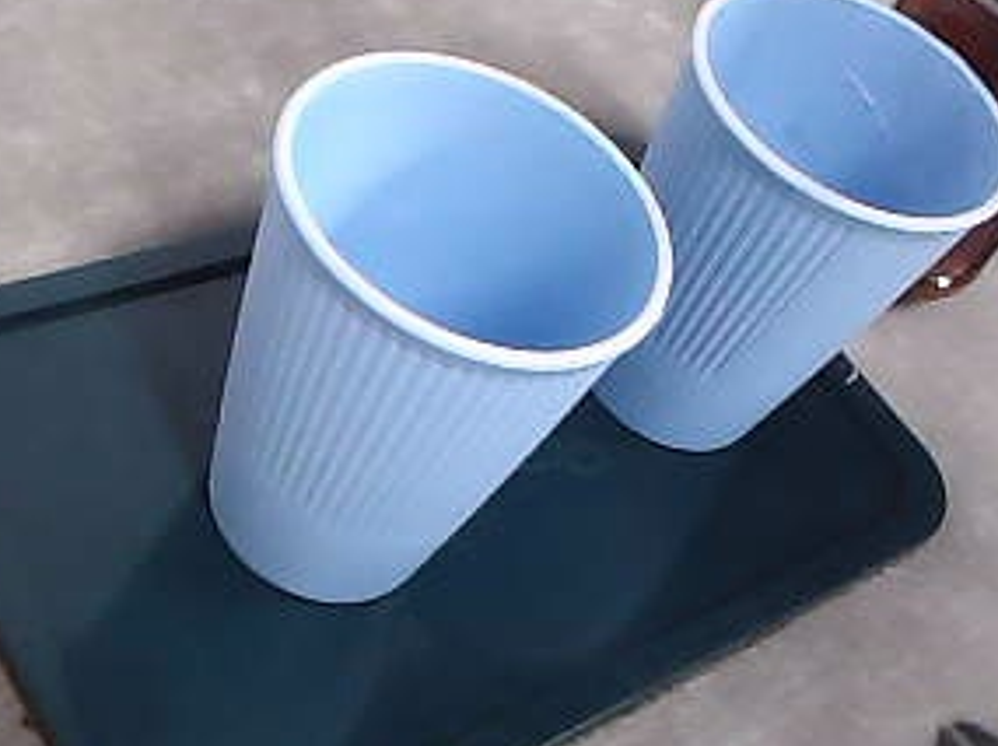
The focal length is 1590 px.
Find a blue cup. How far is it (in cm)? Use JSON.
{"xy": [456, 253], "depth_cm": 36.4}
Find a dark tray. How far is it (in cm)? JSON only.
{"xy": [239, 730], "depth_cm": 34.7}
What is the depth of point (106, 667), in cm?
34.6
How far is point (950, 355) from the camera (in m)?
0.515
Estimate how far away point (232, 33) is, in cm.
49.6
